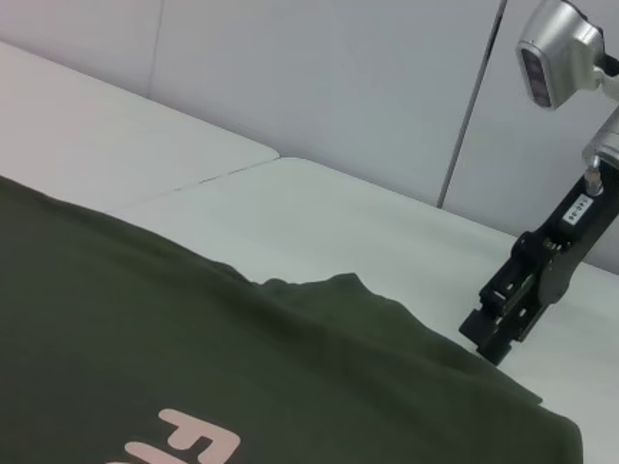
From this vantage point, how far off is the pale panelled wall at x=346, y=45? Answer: About 91.6 cm.
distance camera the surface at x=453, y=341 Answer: Around 62.0 cm.
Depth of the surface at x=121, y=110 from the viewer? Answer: That's 95.9 cm.
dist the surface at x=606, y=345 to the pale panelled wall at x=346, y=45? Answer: It's about 41.7 cm.
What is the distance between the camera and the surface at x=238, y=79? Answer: The depth is 97.9 cm.
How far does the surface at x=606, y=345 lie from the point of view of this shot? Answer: 68.1 cm or so.
